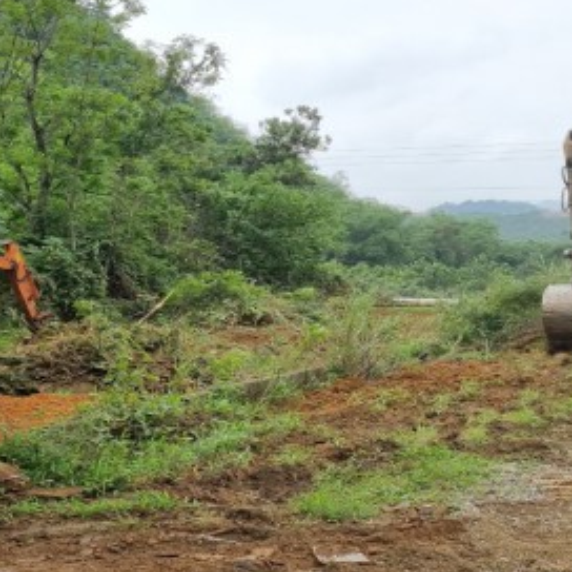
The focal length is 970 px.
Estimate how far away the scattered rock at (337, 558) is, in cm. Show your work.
Edge pixels: (312, 556), (370, 561)
True size ≈ 36.2 cm
Apparent size = √((370 - 312)² + (561 - 556)²) = 58 px
Depth = focal length × true size / apparent size = 970 × 36.2 / 58 = 605.4 cm
